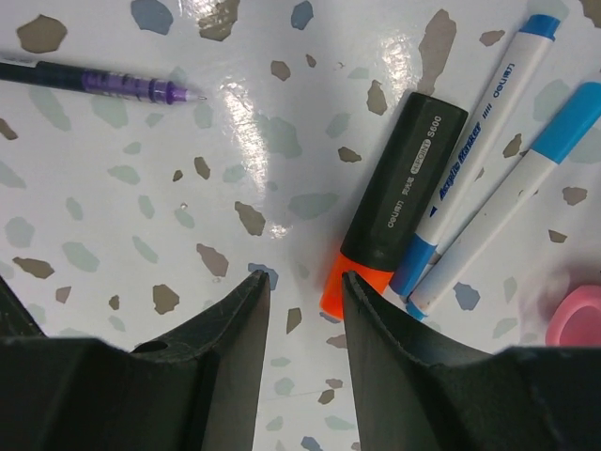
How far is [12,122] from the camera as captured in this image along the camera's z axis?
0.522 feet

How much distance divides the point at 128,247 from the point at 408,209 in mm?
137

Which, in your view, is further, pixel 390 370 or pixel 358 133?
pixel 358 133

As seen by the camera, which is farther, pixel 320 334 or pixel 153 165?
pixel 320 334

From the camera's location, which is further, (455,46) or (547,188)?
(547,188)

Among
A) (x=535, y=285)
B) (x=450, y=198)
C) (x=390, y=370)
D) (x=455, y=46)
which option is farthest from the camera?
(x=535, y=285)

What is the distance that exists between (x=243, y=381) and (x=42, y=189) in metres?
0.15

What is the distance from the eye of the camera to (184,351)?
67mm

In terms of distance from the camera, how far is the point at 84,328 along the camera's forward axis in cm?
21.0

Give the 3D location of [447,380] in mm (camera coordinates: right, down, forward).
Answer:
(17, 18, 45)

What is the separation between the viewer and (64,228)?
181mm

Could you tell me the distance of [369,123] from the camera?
5.99 inches

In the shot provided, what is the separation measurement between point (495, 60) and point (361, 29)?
53 mm

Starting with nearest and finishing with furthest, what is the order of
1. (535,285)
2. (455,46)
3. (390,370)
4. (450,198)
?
(390,370) → (455,46) → (450,198) → (535,285)

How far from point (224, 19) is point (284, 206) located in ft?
0.26

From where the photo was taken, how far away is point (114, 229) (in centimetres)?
18.0

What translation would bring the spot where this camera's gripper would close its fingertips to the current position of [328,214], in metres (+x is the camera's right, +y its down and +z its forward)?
(0.011, -0.026, 0.022)

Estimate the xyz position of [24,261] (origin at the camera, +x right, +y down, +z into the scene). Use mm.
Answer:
(-148, 16, 191)

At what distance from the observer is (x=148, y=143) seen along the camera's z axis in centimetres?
16.0

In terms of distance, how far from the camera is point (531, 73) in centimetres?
13.7

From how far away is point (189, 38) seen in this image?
0.14m

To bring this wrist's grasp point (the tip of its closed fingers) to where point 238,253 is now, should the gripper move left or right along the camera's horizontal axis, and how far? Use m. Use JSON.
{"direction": "left", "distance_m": 0.033}

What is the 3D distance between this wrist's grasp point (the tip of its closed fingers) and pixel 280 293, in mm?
47

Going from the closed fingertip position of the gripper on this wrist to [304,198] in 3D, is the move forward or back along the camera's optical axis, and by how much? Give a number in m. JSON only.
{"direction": "forward", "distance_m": 0.019}

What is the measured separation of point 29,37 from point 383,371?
0.582 ft

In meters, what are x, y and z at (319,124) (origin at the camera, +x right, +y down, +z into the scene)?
(0.005, -0.044, 0.153)
